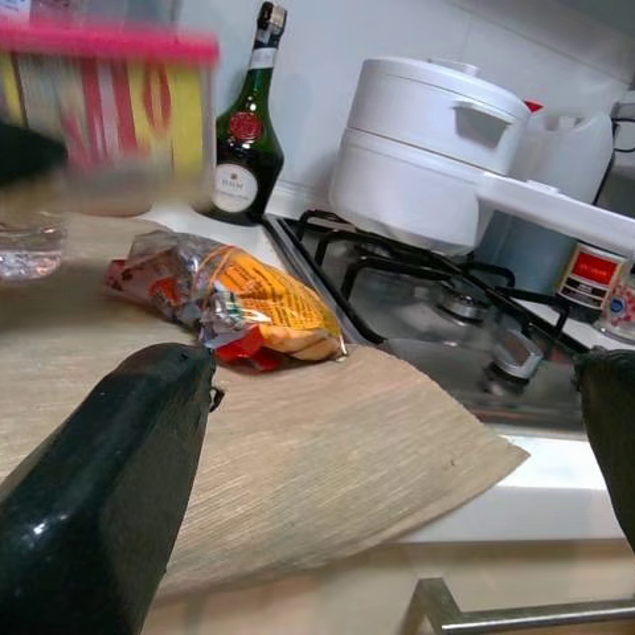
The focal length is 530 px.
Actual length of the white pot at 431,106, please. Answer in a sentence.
From one end to the other, the white pot at 431,106 is roughly 17.9 cm.
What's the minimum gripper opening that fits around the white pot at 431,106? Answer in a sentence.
The white pot at 431,106 is approximately 8.1 cm in width.
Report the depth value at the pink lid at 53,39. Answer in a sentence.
The camera depth at the pink lid at 53,39 is 18.9 cm.
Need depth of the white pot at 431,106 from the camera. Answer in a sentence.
The distance from the camera to the white pot at 431,106 comes out to 51.8 cm.
